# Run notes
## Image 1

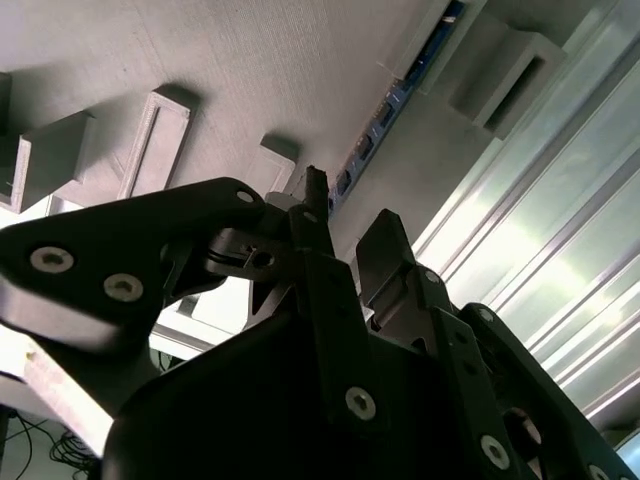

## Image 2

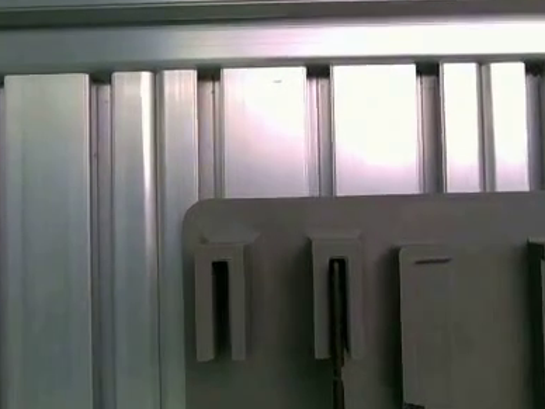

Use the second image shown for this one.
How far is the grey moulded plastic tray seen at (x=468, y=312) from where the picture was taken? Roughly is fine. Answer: About 19 cm
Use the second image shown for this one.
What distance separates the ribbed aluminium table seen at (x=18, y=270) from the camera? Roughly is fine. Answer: About 20 cm
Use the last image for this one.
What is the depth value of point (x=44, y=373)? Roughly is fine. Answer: About 20 cm
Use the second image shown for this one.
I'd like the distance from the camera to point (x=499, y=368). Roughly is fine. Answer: About 19 cm
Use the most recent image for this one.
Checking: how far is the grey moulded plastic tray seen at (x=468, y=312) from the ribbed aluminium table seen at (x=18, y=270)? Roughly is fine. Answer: About 16 cm
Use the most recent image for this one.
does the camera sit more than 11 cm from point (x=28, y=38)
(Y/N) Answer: Y
